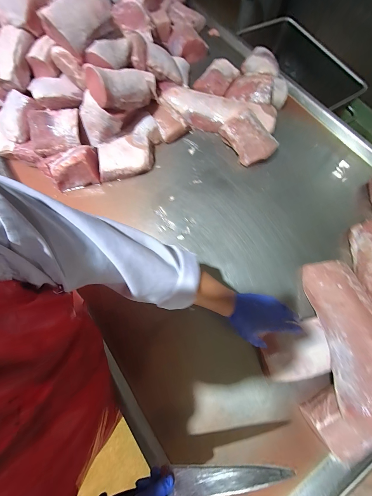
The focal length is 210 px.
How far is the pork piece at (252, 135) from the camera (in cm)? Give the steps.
Opposite edges: (232, 117), (265, 160)
Real size ≈ 18.6 cm
Size in the image = √((265 − 232)² + (160 − 117)²) = 54 px
Distance = focal length × real size / size in the image = 210 × 18.6 / 54 = 72.3 cm
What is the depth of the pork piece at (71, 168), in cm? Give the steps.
Opposite edges: (49, 175), (98, 162)
Real size ≈ 16.5 cm
Size in the image = √((98 − 49)² + (175 − 162)²) = 51 px
Distance = focal length × real size / size in the image = 210 × 16.5 / 51 = 67.9 cm
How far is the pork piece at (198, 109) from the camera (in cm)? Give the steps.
Opposite edges: (162, 90), (242, 111)
Real size ≈ 30.9 cm
Size in the image = √((242 − 162)² + (111 − 90)²) = 83 px
Distance = focal length × real size / size in the image = 210 × 30.9 / 83 = 78.2 cm
